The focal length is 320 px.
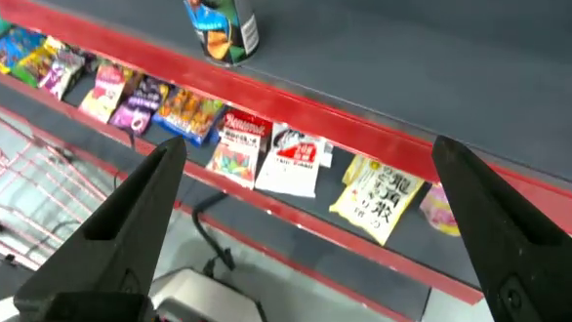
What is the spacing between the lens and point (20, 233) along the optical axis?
1284 mm

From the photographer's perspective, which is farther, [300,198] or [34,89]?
[34,89]

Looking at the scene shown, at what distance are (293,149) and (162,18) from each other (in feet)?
1.30

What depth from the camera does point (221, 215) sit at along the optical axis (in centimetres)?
112.5

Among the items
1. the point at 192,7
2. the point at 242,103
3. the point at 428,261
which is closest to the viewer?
the point at 192,7

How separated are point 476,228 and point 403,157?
0.700 ft

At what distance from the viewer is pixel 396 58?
0.33 meters

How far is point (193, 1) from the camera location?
27.1 centimetres

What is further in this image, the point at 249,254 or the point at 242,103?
the point at 249,254

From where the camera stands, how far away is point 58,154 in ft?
4.23

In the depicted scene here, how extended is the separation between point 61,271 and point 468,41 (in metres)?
0.39

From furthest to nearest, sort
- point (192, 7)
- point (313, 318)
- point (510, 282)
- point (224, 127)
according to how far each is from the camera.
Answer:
1. point (313, 318)
2. point (224, 127)
3. point (192, 7)
4. point (510, 282)

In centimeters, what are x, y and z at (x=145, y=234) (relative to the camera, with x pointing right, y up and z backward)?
(-3.8, -2.0, -8.8)

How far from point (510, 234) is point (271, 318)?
1128 mm

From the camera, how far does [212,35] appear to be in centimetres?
31.0

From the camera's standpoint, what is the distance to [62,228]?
1296 millimetres

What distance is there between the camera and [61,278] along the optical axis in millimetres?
66

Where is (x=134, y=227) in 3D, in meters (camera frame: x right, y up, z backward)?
(-0.038, -0.017, -0.081)

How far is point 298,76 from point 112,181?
1.27 metres

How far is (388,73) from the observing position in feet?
1.06

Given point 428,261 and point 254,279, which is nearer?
point 428,261

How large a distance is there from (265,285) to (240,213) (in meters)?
0.26

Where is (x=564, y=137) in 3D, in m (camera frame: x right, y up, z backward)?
(0.240, 0.021, -0.276)
